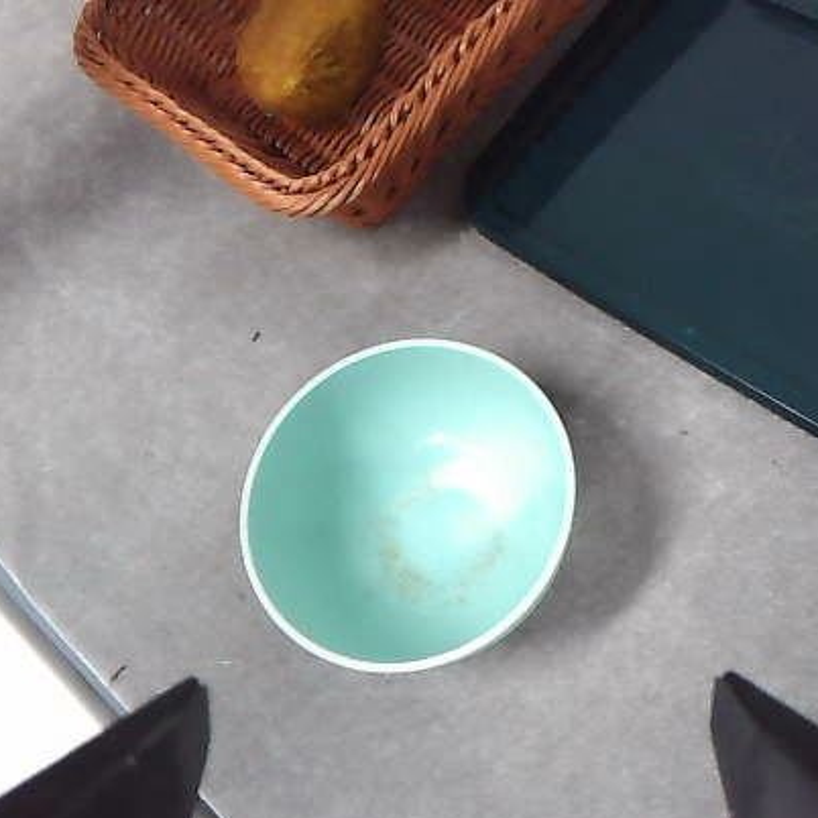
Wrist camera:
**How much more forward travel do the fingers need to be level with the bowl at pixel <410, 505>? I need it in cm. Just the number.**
23.8

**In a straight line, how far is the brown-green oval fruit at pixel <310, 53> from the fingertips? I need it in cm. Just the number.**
36.8

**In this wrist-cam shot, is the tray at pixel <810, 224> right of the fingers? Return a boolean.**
true

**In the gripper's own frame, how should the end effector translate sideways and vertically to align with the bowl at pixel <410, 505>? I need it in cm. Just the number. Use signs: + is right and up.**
(-2.1, -6.9)

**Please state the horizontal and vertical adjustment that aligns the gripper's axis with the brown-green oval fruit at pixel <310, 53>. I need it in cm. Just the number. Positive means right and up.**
(-6.6, 10.3)

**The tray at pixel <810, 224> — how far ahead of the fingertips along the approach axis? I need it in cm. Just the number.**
27.0

